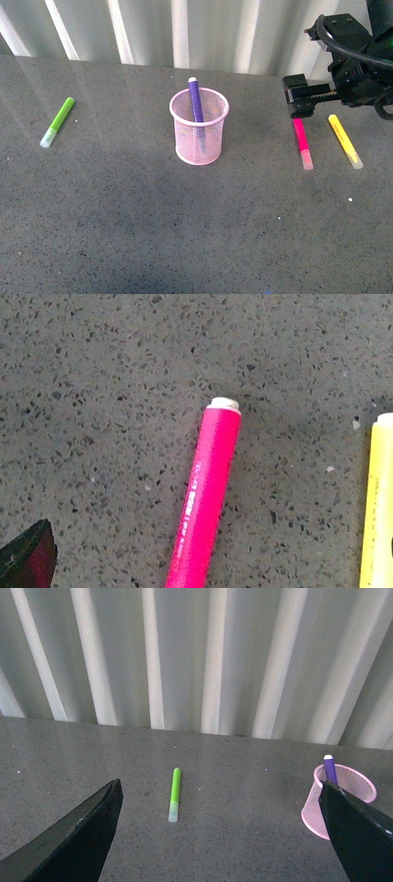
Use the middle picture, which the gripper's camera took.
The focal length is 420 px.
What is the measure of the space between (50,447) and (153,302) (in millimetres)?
77

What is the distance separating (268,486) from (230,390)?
0.144ft

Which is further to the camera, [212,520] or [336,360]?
[336,360]

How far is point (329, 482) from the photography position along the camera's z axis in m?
0.178

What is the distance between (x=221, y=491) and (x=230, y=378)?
0.161ft

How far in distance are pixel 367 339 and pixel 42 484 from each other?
0.507 ft

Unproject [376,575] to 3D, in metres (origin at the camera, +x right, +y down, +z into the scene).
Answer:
(0.073, 0.055, 0.169)

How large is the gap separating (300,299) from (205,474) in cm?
9.0

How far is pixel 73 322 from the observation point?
17.7 cm

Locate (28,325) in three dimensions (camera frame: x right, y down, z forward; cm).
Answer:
(-7.2, -5.0, 17.5)

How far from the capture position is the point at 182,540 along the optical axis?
0.163 m

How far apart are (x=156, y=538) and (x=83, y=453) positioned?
0.152ft

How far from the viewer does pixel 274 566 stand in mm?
172

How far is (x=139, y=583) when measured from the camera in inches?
6.59

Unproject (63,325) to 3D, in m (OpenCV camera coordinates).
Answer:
(-0.058, -0.050, 0.176)

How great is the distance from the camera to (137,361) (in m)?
0.177

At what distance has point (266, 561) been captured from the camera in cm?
17.2

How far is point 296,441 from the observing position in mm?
179

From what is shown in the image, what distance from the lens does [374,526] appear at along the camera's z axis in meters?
0.172
